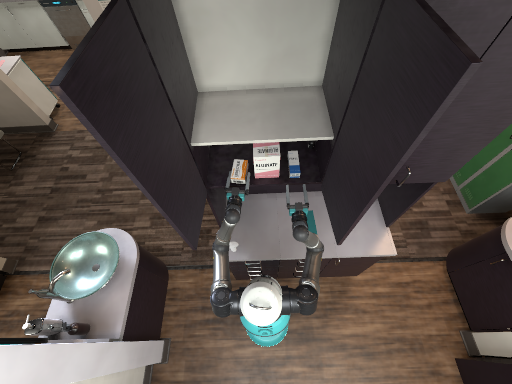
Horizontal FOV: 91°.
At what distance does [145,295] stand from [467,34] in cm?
235.9

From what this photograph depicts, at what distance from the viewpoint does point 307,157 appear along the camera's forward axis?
130.4 centimetres

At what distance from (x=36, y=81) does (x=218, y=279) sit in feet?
14.434

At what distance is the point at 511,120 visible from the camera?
34.23 inches

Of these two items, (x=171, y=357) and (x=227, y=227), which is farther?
(x=171, y=357)

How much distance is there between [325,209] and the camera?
6.303ft

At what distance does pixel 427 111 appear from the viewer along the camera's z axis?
46.0 centimetres

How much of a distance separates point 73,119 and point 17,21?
2.352m

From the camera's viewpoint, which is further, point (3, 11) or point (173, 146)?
point (3, 11)

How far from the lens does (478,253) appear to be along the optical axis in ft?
6.909

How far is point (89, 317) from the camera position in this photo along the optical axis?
1698 millimetres

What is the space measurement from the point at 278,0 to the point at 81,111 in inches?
29.72

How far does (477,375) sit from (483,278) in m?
0.738

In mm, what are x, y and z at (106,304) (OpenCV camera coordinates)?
(-1033, 777, 1735)

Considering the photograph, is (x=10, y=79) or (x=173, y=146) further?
(x=10, y=79)

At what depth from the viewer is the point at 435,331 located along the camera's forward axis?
229.2cm

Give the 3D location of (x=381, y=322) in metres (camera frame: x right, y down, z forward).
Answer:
(1.173, 1.220, 2.347)

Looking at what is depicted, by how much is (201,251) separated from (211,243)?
0.136 m

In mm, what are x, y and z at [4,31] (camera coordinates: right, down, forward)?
(-4556, -2907, 4548)

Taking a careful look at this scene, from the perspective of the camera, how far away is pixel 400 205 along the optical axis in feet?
5.343

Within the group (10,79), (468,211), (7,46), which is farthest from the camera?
(7,46)

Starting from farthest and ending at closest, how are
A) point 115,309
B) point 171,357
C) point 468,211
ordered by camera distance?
point 468,211 → point 171,357 → point 115,309

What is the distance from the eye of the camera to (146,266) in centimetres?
208.4
